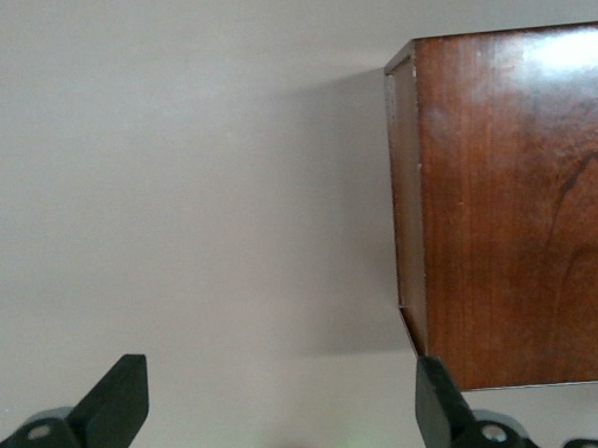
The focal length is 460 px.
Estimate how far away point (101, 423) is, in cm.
11.7
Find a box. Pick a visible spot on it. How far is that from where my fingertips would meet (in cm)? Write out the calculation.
Where the fingertips would meet: pixel (281, 380), depth ≈ 16.4 cm
Box: pixel (541, 202), depth ≈ 42.2 cm
Forward = object depth - fingertip depth = 42.2 - 16.4 = 25.8 cm
Right of the fingertips ≈ 22.5 cm
Down from the fingertips ≈ -6.6 cm
Distance = √(forward² + right² + down²) = √(25.8² + 22.5² + (-6.6)²) = 34.9 cm
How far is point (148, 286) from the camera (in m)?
0.680
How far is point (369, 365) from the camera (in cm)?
68.7
